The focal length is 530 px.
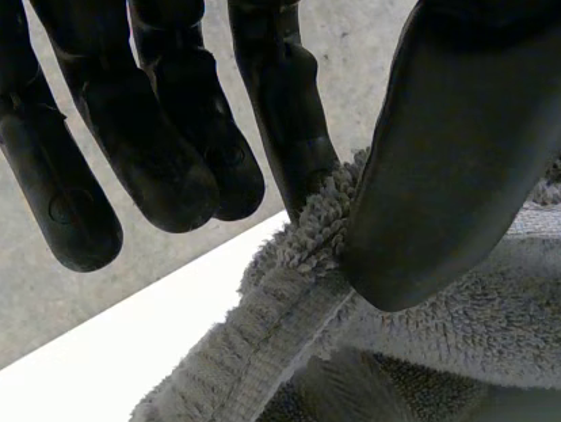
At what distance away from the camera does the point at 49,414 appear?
0.428 meters

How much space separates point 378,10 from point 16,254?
55.6 cm

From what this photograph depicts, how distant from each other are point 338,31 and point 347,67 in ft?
0.151

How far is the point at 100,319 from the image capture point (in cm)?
60.2

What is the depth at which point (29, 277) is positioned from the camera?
1.952 ft

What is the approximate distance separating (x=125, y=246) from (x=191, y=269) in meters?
0.086

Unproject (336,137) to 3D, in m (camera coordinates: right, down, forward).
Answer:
(0.074, -0.097, 0.736)

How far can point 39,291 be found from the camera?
0.601m

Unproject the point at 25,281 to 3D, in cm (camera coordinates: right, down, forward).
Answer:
(-29.7, 8.1, 59.3)

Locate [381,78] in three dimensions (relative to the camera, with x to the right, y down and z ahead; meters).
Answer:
(0.136, -0.179, 0.755)

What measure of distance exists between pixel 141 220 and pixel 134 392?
272 millimetres

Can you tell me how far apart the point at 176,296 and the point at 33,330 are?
187 mm

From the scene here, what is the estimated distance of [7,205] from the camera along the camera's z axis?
58.1cm

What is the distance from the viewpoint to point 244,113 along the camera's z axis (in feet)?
2.238

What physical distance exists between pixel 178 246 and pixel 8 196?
0.204 meters

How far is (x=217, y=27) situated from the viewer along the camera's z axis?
65.9cm

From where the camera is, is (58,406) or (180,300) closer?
(58,406)

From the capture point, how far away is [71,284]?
614 millimetres

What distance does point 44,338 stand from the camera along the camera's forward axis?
1.982ft
